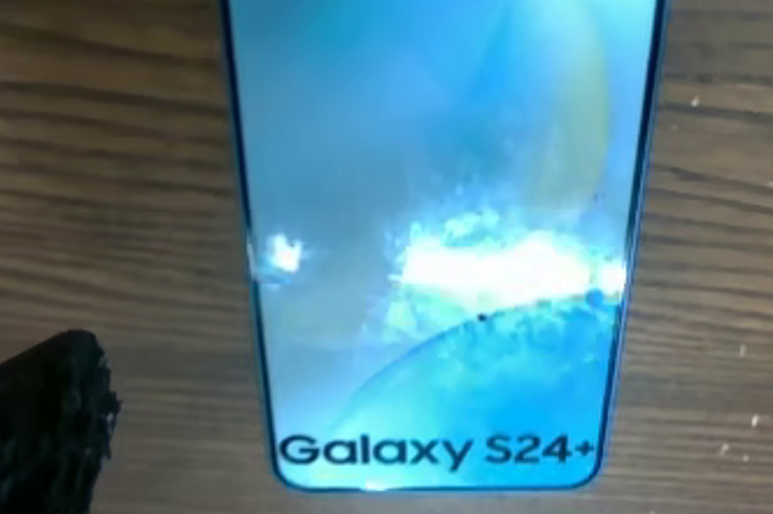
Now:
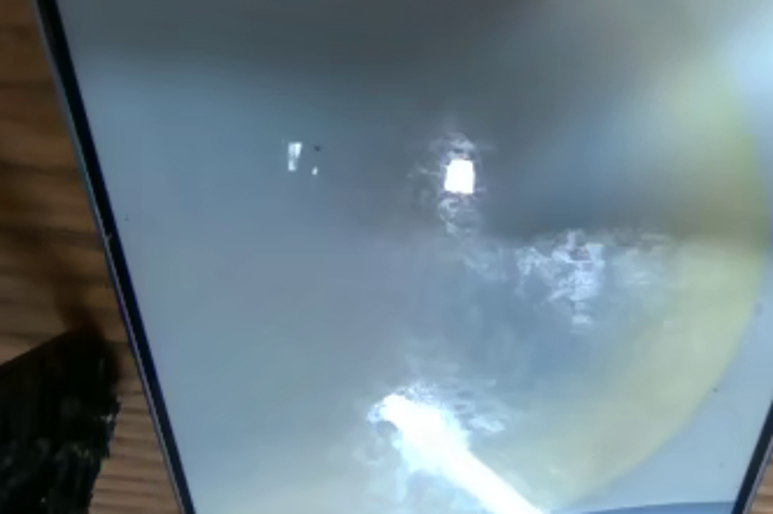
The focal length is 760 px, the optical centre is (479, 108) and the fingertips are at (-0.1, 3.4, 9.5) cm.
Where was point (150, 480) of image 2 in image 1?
[227, 307]
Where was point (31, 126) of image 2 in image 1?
[183, 33]
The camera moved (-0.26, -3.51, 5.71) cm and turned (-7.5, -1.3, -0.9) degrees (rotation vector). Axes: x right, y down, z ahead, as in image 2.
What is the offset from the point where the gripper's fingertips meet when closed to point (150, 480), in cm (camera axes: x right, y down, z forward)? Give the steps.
In image 1: (227, 307)
Lens distortion: small
Without the rotation = (227, 307) rotated by (7.5, 1.3, 0.9) degrees = (250, 199)
Parallax in y = 199 - 480 = -281 px
Pixels from centre = 199 - 108 = 91 px
Depth = (focal length * move down - pixels from centre * move ahead) / parallax = (760 * (-3.51) - 91 * 5.71) / (-281) = (-2667.6 - 519.61) / (-281) = -3187.21 / (-281) = 11.3 cm
Right of the camera = (x - centre x) * depth / focal length = (150 - 479) * 11.3 / 760 = -4.9 cm
Down from the camera = (y - centre y) * depth / focal length = (480 - 108) * 11.3 / 760 = 5.5 cm
Offset = (right, down, depth) - fingertips = (-4.9, 5.5, 11.3) - (-0.1, 3.4, 9.5) = (-4.8, 2.1, 1.8) cm
Between the fingers? no
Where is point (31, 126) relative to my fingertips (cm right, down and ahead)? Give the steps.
In image 1: (183, 33)
Lens distortion: small
Without the rotation = (183, 33) rotated by (7.5, 1.3, 0.9) degrees = (198, -73)
Parallax in y = -73 - 126 = -199 px
Pixels from centre = -73 - 108 = -181 px
Depth = (focal length * move down - pixels from centre * move ahead) / parallax = (760 * (-3.51) - (-181) * 5.71) / (-199) = (-2667.6 - (-1033.51)) / (-199) = -1634.09 / (-199) = 8.2 cm
Right of the camera = (x - centre x) * depth / focal length = (31 - 479) * 8.2 / 760 = -4.8 cm
Down from the camera = (y - centre y) * depth / focal length = (126 - 108) * 8.2 / 760 = 0.2 cm
Offset = (right, down, depth) - fingertips = (-4.8, 0.2, 8.2) - (-0.1, 3.4, 9.5) = (-4.7, -3.2, -1.3) cm
Between the fingers? no
